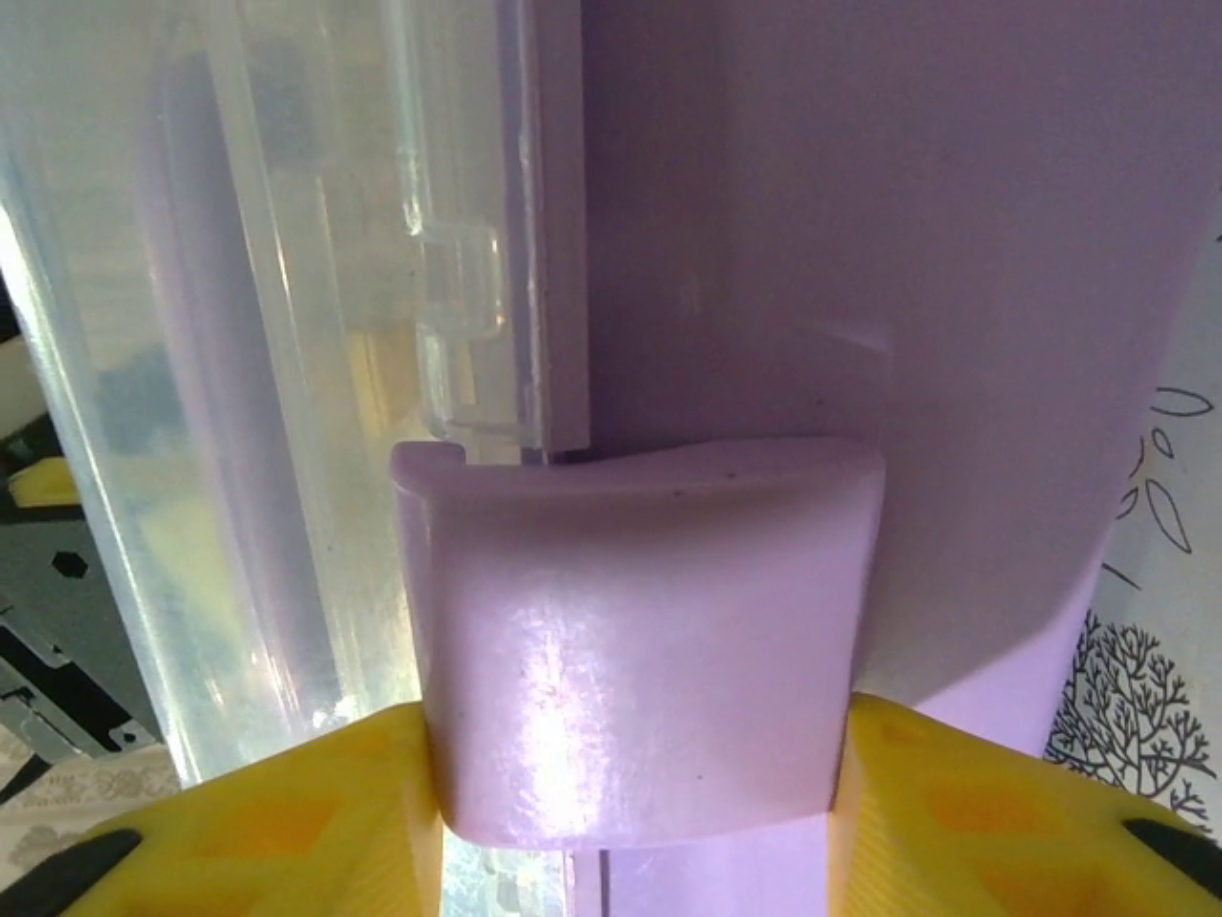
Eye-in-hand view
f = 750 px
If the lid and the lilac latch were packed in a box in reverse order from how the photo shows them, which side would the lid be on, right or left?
right
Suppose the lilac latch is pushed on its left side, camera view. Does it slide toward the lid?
no
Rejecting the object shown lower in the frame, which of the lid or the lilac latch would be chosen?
the lid
